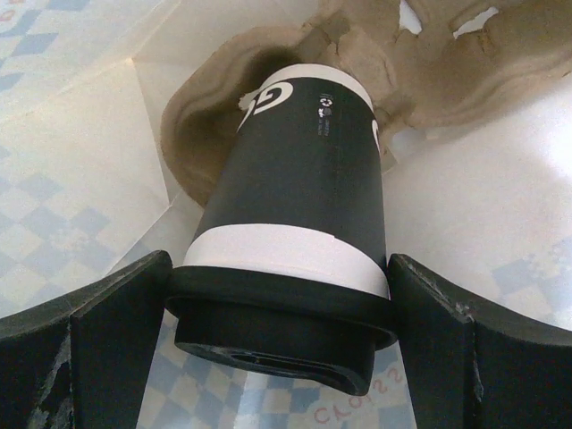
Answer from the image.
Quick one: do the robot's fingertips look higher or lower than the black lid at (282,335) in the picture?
higher

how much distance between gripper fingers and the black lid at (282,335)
41 mm

